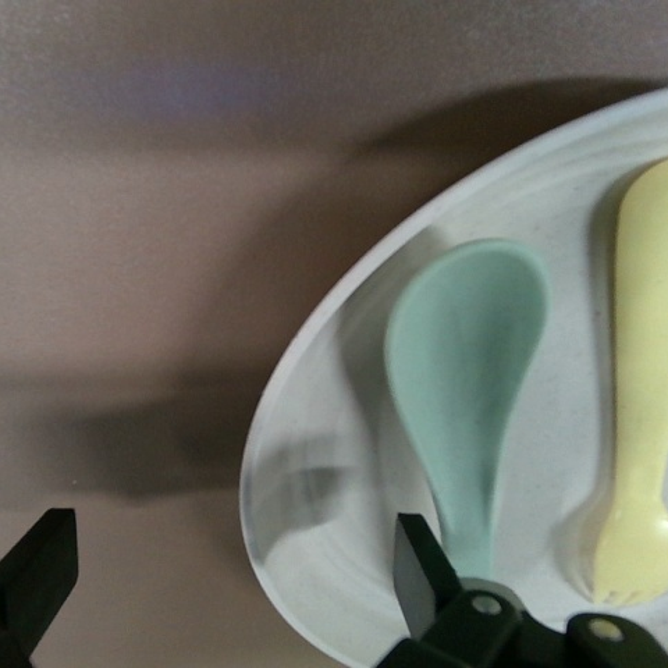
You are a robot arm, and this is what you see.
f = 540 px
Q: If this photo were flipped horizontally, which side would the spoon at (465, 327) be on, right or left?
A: left
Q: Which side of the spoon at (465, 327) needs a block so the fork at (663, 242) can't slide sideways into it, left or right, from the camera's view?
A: right
